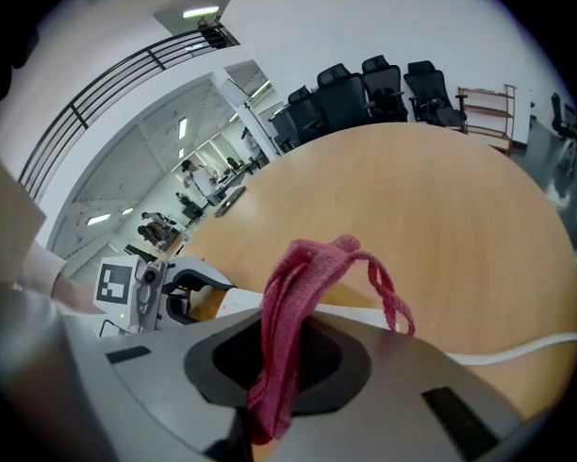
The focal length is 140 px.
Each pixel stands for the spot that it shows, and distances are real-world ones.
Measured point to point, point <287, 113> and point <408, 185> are 99.5in apart.
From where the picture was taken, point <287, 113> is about 76.0in away.
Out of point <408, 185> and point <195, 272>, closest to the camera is point <408, 185>.
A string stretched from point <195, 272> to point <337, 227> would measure 8.9in.
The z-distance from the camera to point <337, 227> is 7.2in.
